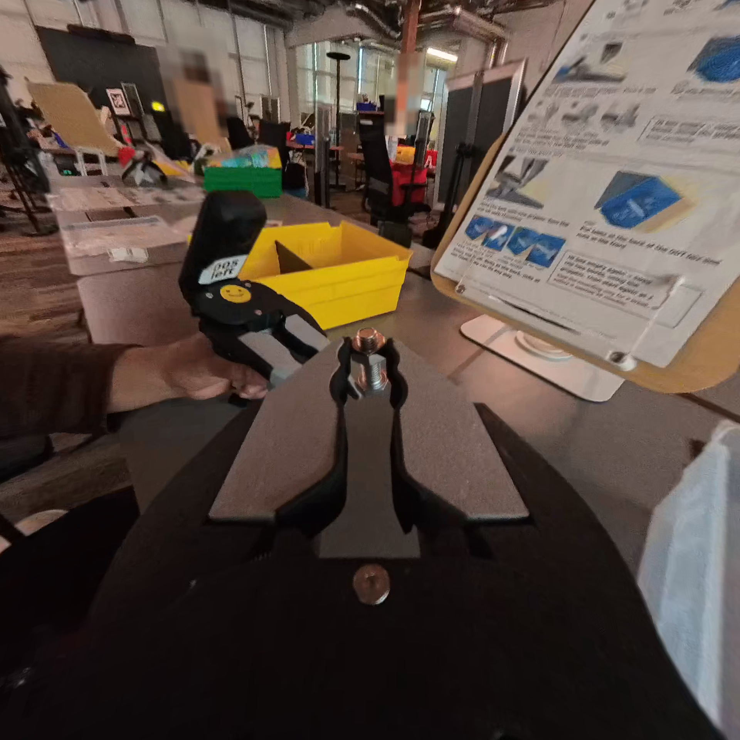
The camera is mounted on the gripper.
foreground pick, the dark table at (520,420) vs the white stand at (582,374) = the dark table
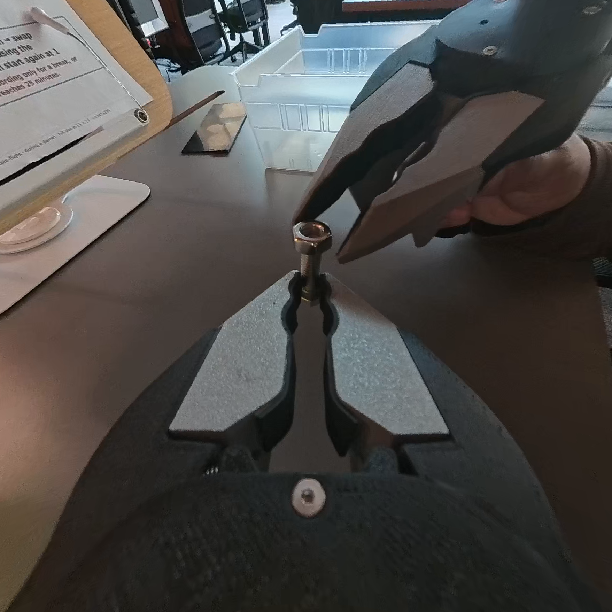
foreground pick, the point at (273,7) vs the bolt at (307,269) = the bolt at (307,269)
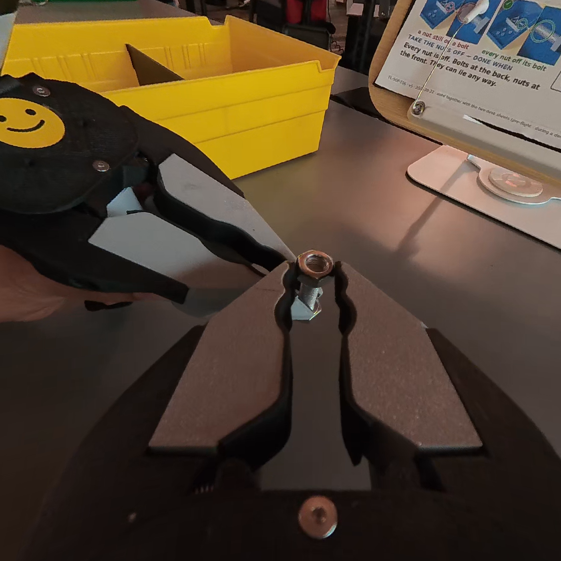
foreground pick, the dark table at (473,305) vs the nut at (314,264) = the nut
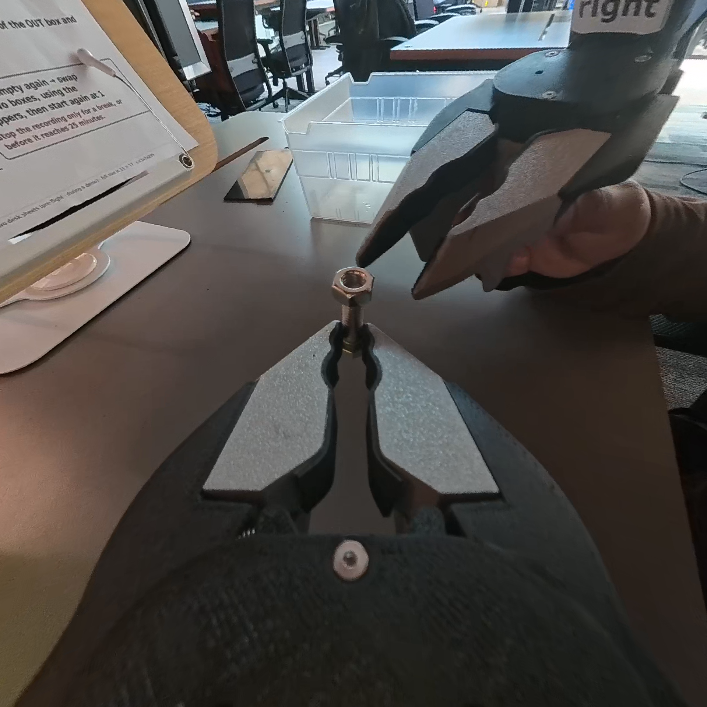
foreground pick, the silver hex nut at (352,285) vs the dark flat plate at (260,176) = the silver hex nut
